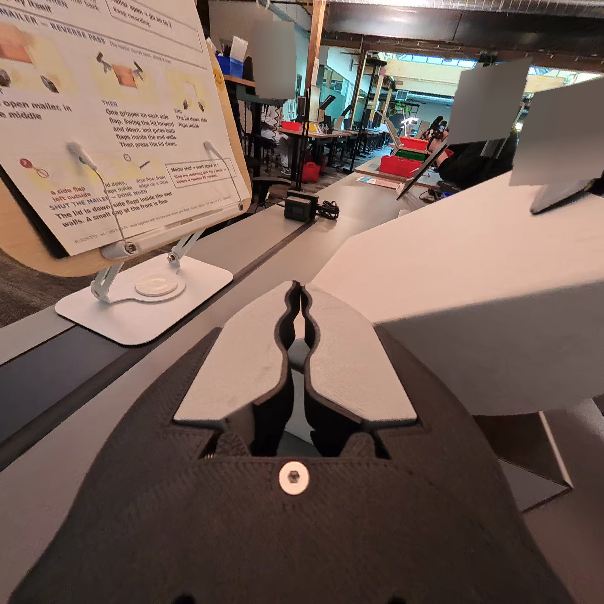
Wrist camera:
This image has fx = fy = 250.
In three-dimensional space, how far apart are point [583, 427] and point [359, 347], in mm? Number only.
443
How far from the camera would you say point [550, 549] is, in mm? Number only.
218
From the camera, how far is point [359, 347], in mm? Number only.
86
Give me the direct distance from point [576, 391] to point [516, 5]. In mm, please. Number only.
6750
